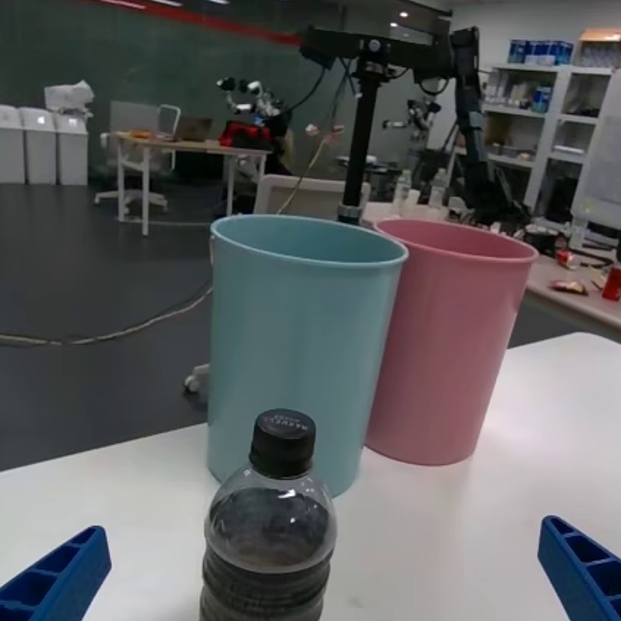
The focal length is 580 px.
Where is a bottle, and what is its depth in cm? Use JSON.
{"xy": [272, 540], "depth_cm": 27.7}
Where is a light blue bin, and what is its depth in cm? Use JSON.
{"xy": [306, 316], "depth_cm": 42.8}
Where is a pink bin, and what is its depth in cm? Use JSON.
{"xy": [455, 309], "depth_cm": 51.8}
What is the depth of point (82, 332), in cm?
287.5
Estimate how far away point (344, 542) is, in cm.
47.6
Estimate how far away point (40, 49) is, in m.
5.67
